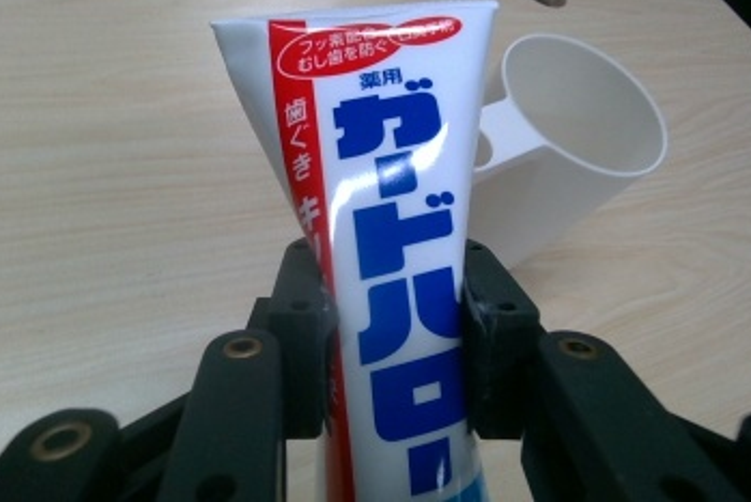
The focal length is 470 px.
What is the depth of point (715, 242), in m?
0.315
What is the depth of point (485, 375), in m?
0.078
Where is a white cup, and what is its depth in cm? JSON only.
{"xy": [573, 128], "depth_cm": 22.8}
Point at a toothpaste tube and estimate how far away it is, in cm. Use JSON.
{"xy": [358, 80], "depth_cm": 8.2}
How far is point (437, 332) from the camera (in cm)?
8.4
